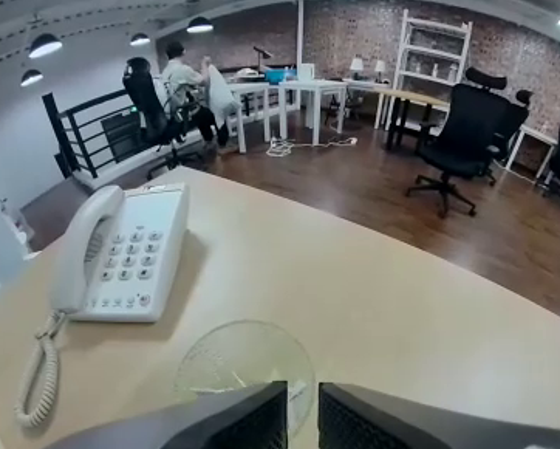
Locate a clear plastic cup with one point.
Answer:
[240,355]

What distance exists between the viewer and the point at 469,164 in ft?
5.170

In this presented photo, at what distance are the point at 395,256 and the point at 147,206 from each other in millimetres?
360

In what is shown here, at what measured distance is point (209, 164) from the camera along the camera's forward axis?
271.6 cm

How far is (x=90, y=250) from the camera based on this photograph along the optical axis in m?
0.266

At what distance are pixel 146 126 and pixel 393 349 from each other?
99.32 inches

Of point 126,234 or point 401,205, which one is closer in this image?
point 126,234

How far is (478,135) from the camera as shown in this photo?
1.571 metres

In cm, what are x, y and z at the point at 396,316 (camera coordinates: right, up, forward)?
(13.1, -9.9, 22.7)

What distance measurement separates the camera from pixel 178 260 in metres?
0.315

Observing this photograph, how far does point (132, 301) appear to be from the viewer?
0.231m

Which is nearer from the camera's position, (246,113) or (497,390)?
(497,390)

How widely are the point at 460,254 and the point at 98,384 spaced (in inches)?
77.53

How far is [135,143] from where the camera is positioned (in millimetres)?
2976

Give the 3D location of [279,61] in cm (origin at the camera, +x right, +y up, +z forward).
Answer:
(-5.8, 333.5, 448.0)

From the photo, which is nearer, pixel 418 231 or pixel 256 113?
pixel 418 231

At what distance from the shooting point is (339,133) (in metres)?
3.629

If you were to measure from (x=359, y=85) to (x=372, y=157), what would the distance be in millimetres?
1552
